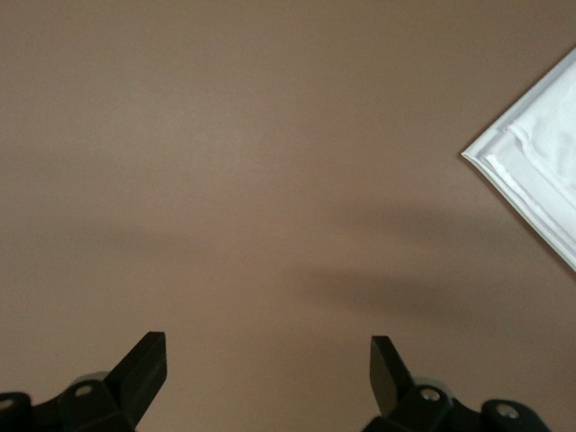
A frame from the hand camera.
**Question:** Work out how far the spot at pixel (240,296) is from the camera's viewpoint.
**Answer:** 42.5 centimetres

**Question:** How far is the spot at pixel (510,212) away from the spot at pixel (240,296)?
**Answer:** 33.1 centimetres

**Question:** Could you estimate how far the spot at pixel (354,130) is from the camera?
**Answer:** 40.8 centimetres

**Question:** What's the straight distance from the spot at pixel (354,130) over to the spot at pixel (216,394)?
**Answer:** 36.9 centimetres

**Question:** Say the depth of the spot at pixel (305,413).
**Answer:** 43.7 centimetres

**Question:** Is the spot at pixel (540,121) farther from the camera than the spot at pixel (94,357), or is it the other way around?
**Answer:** the spot at pixel (94,357)

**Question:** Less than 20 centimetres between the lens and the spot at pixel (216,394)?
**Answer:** no

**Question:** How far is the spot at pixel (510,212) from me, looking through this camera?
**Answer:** 39.9 centimetres

